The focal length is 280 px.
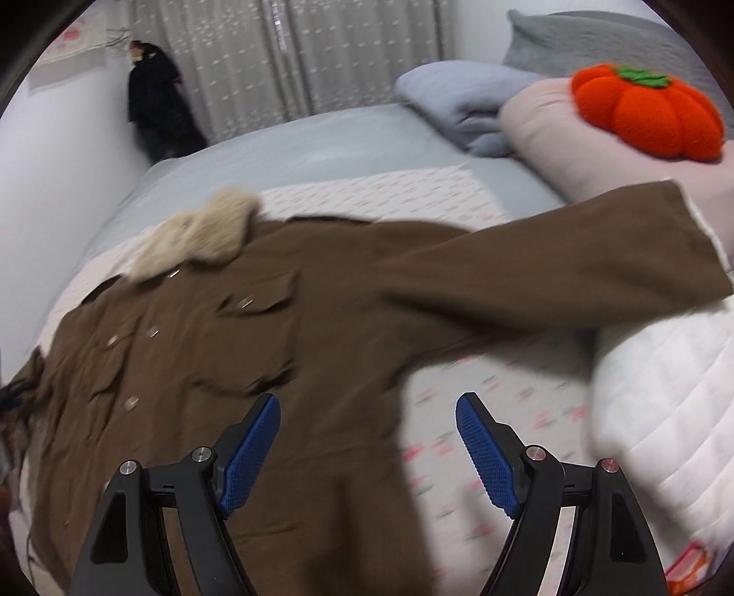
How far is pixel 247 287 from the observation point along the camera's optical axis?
31.7 centimetres

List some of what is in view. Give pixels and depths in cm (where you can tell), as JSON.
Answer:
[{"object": "orange pumpkin cushion", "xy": [647, 119]}, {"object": "white quilted pillow", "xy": [665, 390]}, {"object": "folded grey-blue blanket", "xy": [459, 92], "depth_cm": 51.0}, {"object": "large brown coat", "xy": [184, 367], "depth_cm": 25.6}, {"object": "beige fur collar", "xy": [197, 239], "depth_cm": 34.4}, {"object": "floral sheet", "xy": [505, 413], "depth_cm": 21.3}]

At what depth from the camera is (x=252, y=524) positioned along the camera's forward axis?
155 millimetres

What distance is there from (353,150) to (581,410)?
0.727m

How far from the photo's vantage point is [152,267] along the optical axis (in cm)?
35.5

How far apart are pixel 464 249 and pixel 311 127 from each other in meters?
0.944

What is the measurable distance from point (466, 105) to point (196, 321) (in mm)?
697

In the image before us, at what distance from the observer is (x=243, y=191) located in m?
0.389

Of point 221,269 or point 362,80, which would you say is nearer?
point 221,269

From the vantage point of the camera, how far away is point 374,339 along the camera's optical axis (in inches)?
9.47

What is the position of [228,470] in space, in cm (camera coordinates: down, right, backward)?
(4.3, -4.0, -6.5)

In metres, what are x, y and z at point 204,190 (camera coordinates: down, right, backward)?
(-0.369, -0.471, -0.647)

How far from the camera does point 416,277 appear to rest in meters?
0.265

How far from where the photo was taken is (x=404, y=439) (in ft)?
0.705

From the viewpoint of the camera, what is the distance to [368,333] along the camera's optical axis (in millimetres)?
245

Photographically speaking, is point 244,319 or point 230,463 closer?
point 230,463

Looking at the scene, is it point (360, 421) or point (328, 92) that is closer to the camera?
point (360, 421)

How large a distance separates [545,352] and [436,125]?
811mm
